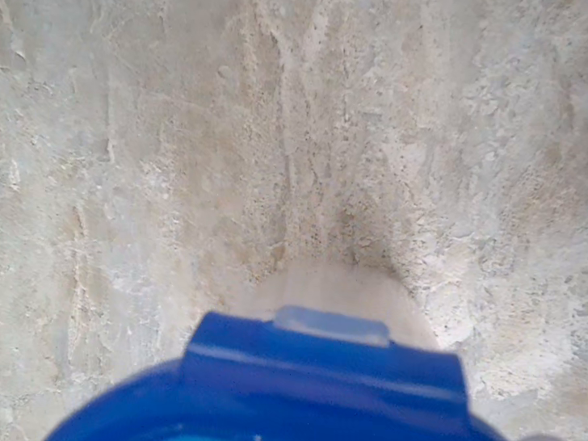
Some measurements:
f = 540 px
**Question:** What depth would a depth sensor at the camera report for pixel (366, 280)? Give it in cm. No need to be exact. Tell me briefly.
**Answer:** Approximately 20 centimetres.

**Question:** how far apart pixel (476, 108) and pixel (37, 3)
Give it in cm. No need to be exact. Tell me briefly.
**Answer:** Somewhere around 16 centimetres.

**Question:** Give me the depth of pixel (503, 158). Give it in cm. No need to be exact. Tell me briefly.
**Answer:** About 19 centimetres from the camera.

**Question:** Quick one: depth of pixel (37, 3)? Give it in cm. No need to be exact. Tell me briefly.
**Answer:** Its depth is about 21 centimetres.

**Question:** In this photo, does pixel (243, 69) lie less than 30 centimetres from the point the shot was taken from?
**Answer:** Yes

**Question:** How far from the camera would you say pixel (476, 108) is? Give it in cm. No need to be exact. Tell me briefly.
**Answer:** Its depth is about 19 centimetres.

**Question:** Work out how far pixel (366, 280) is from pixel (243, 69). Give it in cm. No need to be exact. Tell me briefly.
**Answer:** 8 centimetres or so.

